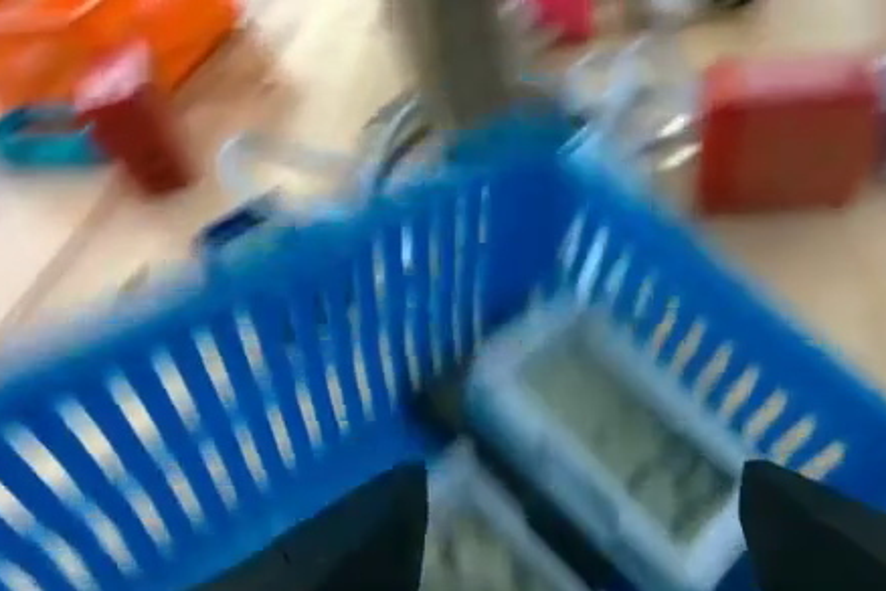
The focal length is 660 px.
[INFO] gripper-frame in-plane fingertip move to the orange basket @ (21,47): Left 25.1 centimeters / up 9.4 centimeters.
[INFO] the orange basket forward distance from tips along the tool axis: 24.4 centimeters.
